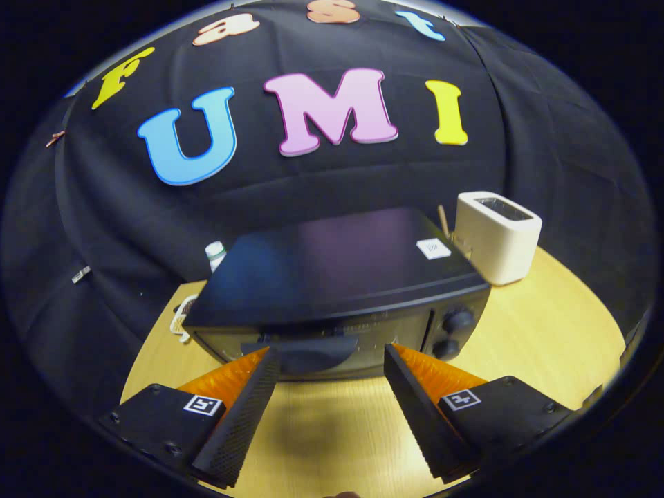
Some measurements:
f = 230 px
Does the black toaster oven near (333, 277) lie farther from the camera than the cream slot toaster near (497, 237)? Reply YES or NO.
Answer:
NO.
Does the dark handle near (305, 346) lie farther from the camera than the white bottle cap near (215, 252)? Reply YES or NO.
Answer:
NO.
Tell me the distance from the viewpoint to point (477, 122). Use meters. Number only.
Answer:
0.614
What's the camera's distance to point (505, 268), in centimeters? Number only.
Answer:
37.6
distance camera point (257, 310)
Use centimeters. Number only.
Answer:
20.1
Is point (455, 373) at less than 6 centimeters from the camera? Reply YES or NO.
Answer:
NO.
